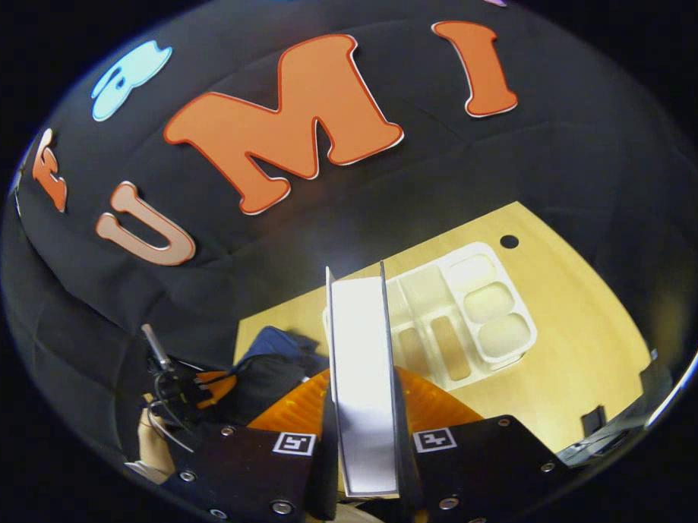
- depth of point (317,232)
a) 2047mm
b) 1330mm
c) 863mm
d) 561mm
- d
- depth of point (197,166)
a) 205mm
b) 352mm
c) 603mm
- b
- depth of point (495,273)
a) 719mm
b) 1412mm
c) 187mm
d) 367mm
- d
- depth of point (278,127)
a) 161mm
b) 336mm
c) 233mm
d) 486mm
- b
